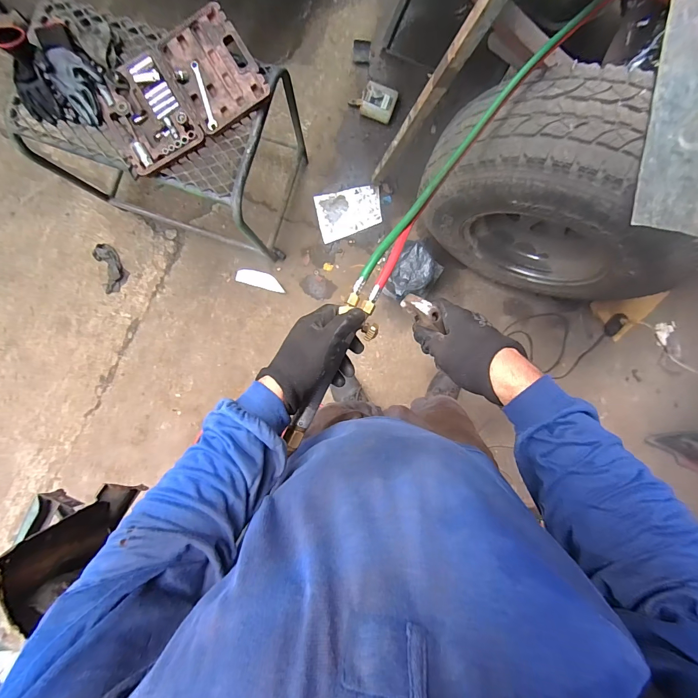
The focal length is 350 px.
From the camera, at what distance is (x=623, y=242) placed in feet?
2.612

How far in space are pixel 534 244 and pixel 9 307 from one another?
208.9 centimetres

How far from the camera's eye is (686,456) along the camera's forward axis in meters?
1.407

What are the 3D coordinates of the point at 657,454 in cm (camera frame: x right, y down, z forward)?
(133.6, 45.5, 150.9)

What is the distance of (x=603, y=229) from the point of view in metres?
0.757

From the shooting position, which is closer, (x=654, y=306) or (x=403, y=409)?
(x=403, y=409)

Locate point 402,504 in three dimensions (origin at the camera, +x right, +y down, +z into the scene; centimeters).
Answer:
(4.3, 12.5, 28.1)

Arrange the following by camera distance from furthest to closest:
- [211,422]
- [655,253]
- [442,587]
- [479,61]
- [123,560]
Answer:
[479,61] > [655,253] > [211,422] > [123,560] > [442,587]

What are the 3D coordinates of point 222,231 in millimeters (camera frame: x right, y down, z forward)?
(-535, -495, 1471)

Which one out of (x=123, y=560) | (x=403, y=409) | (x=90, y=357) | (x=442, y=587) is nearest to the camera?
(x=442, y=587)

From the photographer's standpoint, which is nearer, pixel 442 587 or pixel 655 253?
pixel 442 587

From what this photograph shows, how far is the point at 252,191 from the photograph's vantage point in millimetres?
1410

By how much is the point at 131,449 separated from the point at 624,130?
1.810 m

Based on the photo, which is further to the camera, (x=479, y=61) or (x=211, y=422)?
(x=479, y=61)

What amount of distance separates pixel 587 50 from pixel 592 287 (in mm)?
787

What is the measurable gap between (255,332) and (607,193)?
1.153 metres

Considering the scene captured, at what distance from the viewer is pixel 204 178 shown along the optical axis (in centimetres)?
91.8

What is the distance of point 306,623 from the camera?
7.22 inches

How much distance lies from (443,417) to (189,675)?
24.51 inches

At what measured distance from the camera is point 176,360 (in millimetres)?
1444

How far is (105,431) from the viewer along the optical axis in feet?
4.733

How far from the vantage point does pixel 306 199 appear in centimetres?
140.3

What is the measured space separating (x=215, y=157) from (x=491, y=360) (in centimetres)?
90.2
